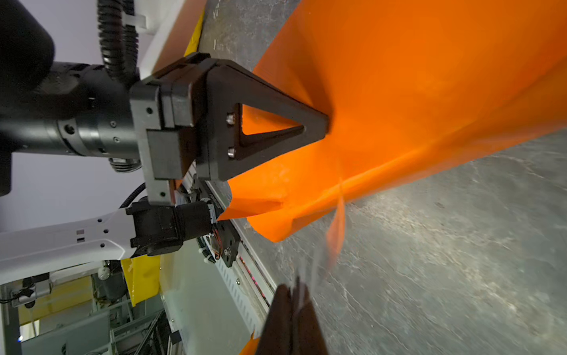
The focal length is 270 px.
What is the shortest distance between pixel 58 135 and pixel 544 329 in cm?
31.0

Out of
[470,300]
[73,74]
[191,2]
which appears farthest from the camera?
[470,300]

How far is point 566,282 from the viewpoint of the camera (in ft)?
0.511

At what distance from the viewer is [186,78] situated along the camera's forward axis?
0.451 ft

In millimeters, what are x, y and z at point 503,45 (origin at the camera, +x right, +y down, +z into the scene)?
(90, -51, 102)

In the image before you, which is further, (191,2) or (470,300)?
(470,300)

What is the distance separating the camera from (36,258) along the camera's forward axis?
356 millimetres

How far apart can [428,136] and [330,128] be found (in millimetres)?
64

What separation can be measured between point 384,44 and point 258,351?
5.65 inches

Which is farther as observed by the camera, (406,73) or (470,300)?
(470,300)

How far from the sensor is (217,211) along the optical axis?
51.0 cm

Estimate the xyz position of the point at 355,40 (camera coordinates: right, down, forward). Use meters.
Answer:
(0.044, -0.078, 0.154)

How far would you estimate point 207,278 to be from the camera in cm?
60.3

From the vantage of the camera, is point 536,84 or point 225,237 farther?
point 225,237

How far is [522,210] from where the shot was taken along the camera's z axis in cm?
16.5

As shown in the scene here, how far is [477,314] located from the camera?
19.5 cm

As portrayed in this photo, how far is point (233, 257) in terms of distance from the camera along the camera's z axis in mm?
489

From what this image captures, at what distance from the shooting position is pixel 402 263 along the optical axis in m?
0.235

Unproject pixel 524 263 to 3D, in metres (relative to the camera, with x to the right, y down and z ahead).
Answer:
(0.150, 0.049, 0.169)

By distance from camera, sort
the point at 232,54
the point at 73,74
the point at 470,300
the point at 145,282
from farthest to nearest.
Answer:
the point at 145,282, the point at 232,54, the point at 470,300, the point at 73,74

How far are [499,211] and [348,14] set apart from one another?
15.3 centimetres

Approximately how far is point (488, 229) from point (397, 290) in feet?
0.307

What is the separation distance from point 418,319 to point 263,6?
14.45 inches
